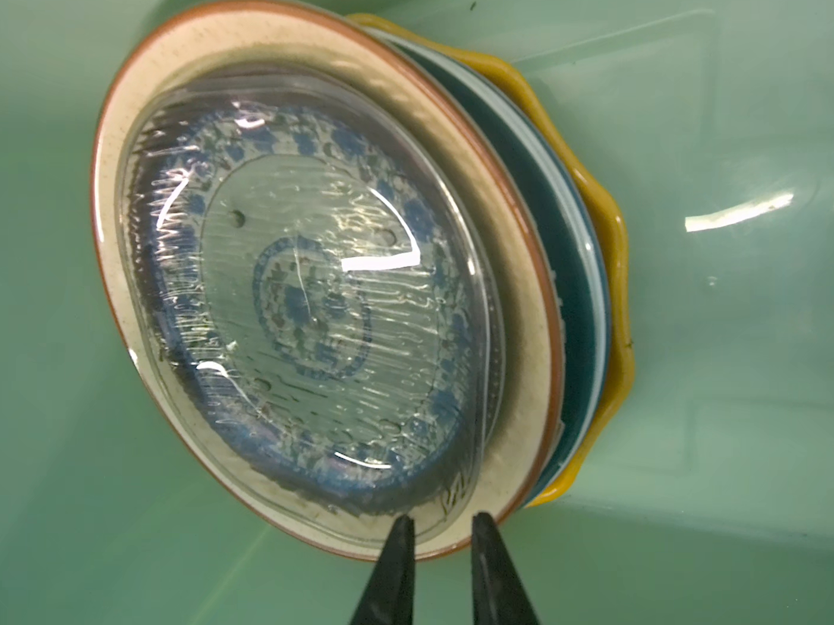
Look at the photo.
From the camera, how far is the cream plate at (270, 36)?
93 mm
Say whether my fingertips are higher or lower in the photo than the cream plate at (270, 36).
lower
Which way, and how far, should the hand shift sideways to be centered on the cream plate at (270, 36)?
left 39 mm
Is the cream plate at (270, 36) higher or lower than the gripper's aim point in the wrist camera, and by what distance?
up 100 mm
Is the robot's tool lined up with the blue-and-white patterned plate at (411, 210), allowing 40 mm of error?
no
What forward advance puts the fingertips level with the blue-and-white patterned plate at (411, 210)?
37 mm
